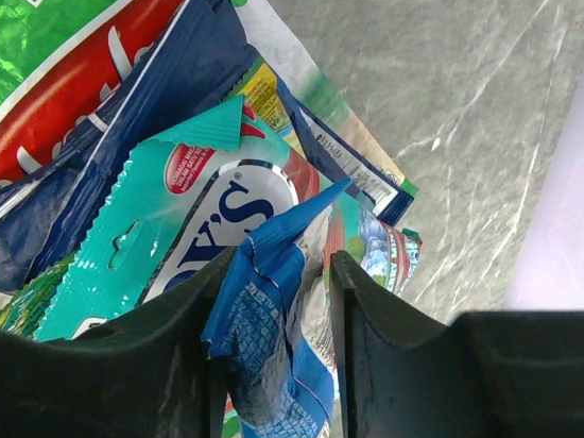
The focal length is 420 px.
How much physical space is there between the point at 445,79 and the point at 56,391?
312 millimetres

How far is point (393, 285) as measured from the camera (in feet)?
0.670

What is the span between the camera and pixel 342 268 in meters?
0.120

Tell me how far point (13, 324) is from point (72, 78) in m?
0.086

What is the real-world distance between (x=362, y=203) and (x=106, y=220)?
0.173m

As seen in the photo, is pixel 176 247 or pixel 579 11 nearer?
pixel 176 247

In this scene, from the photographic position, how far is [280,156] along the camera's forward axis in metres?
0.145

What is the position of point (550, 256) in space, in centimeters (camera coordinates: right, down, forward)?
(31.7, 4.6, 50.1)

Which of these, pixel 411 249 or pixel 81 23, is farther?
pixel 411 249

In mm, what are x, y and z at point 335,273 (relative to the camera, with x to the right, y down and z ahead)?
(13, 16, 124)

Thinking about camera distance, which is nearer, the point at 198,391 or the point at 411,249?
the point at 198,391

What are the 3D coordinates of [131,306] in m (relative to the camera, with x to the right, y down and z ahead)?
(-0.055, 0.030, 0.144)

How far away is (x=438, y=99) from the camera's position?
30.2 centimetres

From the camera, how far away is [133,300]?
143 mm

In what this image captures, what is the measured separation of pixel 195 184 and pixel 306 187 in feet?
0.131

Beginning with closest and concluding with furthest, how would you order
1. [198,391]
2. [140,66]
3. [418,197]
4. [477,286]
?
[198,391]
[140,66]
[418,197]
[477,286]

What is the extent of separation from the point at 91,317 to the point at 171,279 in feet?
0.091

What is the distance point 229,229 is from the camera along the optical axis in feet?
0.486

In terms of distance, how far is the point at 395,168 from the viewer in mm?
285

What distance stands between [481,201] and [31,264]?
14.36 inches

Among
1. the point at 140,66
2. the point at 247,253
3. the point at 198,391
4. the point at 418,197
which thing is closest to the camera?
the point at 198,391

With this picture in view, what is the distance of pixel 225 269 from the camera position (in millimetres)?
120

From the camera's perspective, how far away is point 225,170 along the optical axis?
0.140 m
